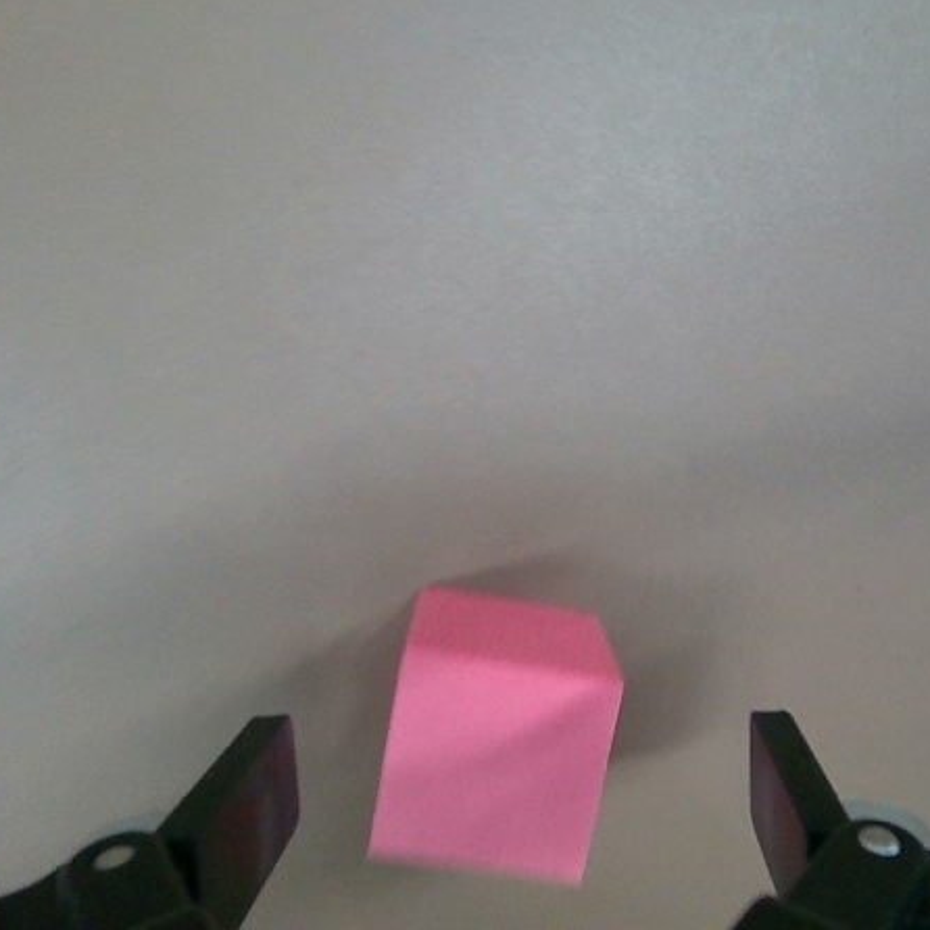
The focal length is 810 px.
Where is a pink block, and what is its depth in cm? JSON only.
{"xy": [511, 684], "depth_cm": 21.6}
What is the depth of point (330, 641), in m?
0.270
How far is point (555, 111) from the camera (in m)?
0.258
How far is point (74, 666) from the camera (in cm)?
26.4
